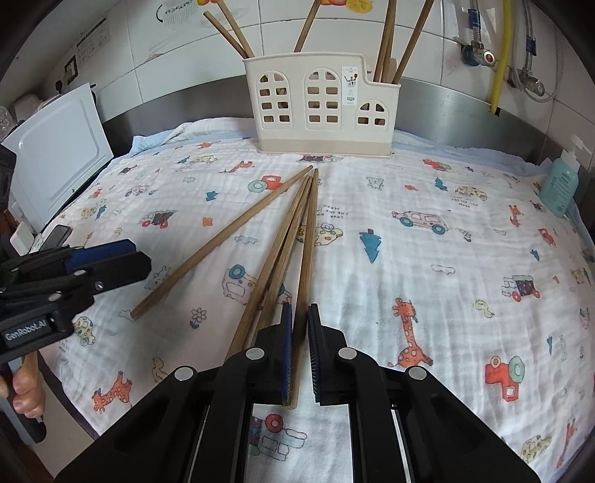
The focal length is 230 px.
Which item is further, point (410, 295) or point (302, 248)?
point (302, 248)

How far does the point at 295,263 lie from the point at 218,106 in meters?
0.393

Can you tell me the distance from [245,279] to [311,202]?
0.318 feet

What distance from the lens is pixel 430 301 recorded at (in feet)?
0.452

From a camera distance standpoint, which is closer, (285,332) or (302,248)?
(285,332)

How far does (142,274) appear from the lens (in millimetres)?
119

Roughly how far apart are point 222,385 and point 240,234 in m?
0.146

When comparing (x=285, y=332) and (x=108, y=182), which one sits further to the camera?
(x=108, y=182)

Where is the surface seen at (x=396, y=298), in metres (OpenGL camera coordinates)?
(0.067, -0.031, -0.142)

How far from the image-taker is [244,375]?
6.7 centimetres

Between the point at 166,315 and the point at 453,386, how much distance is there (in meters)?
0.199

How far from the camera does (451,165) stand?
0.890ft

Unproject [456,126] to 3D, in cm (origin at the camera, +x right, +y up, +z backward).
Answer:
(30.2, 23.9, -30.3)

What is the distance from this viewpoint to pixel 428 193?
220 millimetres

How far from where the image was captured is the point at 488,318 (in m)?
0.120

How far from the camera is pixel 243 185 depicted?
0.245m

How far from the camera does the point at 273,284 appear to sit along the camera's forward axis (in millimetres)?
154

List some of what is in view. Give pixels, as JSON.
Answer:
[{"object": "white appliance", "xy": [55, 156]}]
